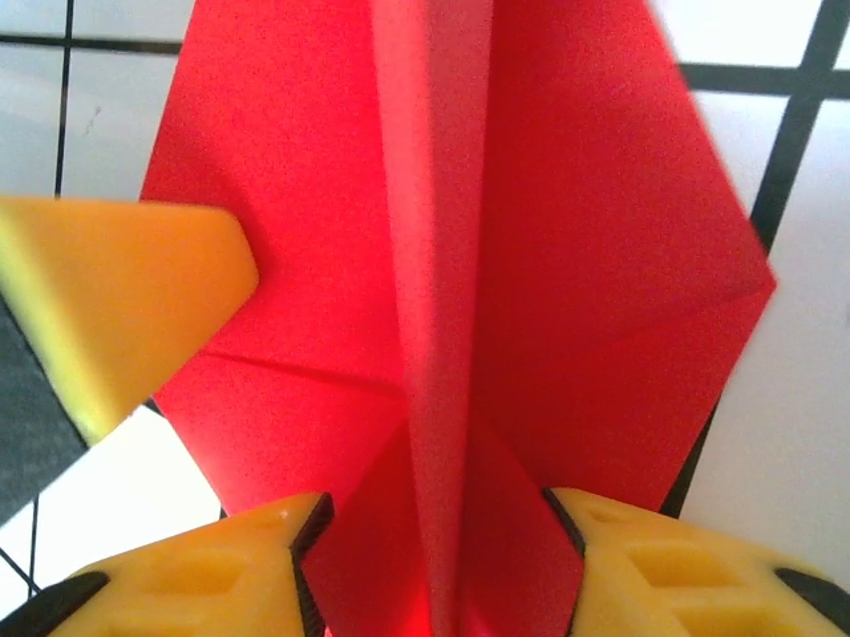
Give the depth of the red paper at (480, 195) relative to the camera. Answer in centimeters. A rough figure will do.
8
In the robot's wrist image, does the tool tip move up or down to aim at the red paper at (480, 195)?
up
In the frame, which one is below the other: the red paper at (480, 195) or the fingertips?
the fingertips
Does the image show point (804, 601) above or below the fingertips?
below
